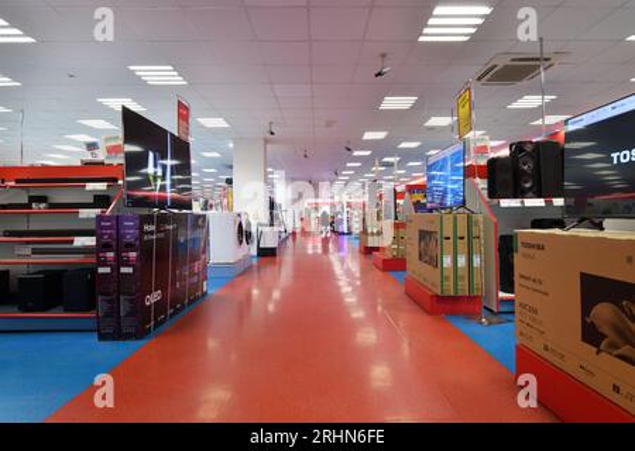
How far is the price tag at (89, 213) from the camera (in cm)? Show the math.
Opposite edges: (78, 213), (100, 213)
True size: about 21.6 cm
Size in pixels = 100 - 78 = 22 px
Focal length: about 360 px
Distance = focal length * true size / size in pixels = 360 * 21.6 / 22 = 353.5 cm
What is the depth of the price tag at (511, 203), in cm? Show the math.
Opposite edges: (498, 203), (521, 203)
True size: about 26.7 cm
Size in pixels = 521 - 498 = 23 px
Distance = focal length * true size / size in pixels = 360 * 26.7 / 23 = 417.9 cm
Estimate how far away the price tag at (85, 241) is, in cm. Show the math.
Opposite edges: (73, 241), (95, 241)
True size: about 22.3 cm
Size in pixels = 95 - 73 = 22 px
Distance = focal length * true size / size in pixels = 360 * 22.3 / 22 = 364.9 cm
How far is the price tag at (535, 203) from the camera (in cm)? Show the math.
Opposite edges: (524, 202), (545, 202)
True size: about 24.2 cm
Size in pixels = 545 - 524 = 21 px
Distance = focal length * true size / size in pixels = 360 * 24.2 / 21 = 414.9 cm
